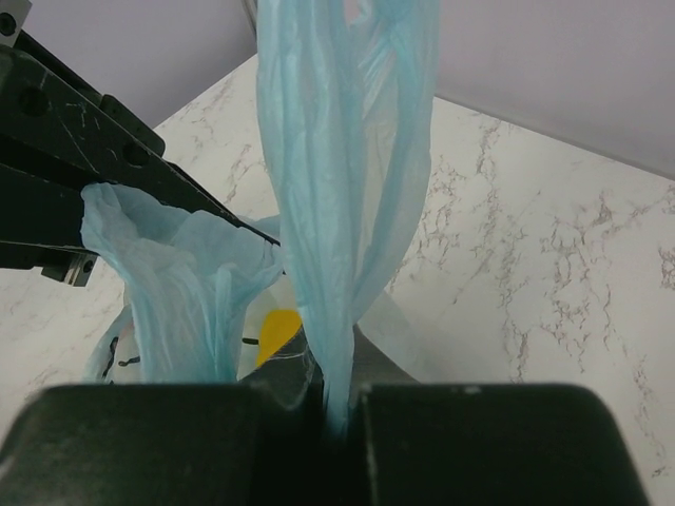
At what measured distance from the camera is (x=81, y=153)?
12.5cm

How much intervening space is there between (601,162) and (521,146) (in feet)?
0.305

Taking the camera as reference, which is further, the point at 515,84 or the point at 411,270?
the point at 515,84

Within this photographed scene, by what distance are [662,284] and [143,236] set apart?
0.460 m

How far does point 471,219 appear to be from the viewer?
47.7 centimetres

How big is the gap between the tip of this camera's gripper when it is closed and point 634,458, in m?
0.326

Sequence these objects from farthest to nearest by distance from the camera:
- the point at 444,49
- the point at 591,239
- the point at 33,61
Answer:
the point at 444,49, the point at 591,239, the point at 33,61

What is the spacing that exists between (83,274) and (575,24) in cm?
51.2

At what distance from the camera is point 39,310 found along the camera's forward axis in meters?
0.529

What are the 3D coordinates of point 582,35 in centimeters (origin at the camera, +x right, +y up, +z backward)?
(26.4, 23.4, -43.6)

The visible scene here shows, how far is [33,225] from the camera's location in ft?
0.393

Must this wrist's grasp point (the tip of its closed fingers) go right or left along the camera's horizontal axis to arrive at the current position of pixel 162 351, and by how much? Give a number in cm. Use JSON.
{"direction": "left", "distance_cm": 4.5}

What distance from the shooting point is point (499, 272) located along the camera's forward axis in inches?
17.05

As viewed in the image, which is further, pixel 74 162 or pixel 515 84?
pixel 515 84

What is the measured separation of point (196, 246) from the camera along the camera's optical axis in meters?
0.142

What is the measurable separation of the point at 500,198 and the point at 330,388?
18.21 inches

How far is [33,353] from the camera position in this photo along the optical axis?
1.616ft

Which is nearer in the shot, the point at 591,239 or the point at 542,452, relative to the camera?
the point at 542,452

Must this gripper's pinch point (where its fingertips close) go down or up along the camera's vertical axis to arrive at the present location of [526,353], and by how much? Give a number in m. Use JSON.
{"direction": "down", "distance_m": 0.072}

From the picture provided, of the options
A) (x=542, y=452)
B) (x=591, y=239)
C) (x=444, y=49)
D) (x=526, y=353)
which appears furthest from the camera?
(x=444, y=49)

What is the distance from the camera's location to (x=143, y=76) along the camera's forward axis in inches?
28.09

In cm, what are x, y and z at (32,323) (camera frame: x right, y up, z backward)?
(-38.6, -8.8, -51.9)

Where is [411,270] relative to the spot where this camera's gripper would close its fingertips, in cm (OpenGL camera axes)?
(8.6, 0.3, -30.6)

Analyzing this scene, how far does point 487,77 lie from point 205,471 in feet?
2.031

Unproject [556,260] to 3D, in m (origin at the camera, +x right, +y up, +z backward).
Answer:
(0.231, -0.007, -0.428)

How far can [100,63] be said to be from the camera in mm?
656

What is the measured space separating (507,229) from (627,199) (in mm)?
134
